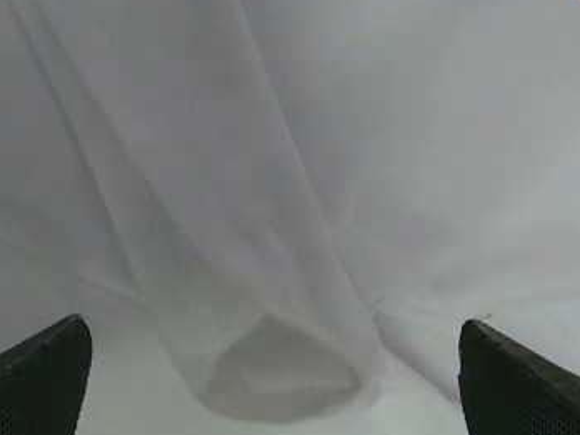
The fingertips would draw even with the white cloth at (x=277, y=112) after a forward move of 6 cm.
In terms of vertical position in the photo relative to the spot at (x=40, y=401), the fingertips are further up.
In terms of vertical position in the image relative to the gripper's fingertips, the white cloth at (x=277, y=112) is further up.
